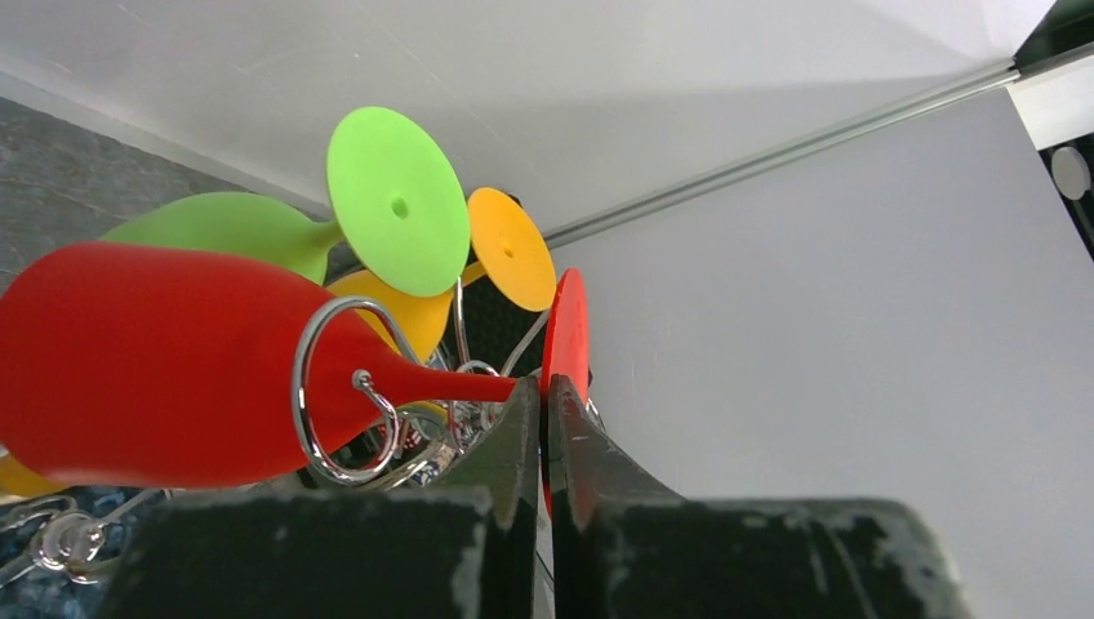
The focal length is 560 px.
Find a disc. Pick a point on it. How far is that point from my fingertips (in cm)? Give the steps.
Where the fingertips would meet: pixel (548, 381), depth ≈ 14.9 cm
Disc: pixel (392, 183), depth ≈ 21.2 cm
Forward = object depth - fingertip depth = 21.2 - 14.9 = 6.3 cm
Right of the fingertips ≈ -6.0 cm
Down from the fingertips ≈ -6.7 cm
Distance = √(forward² + right² + down²) = √(6.3² + (-6.0)² + (-6.7)²) = 11.0 cm
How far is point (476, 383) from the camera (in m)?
0.148
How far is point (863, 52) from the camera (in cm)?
72.0
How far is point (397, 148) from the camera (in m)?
0.218
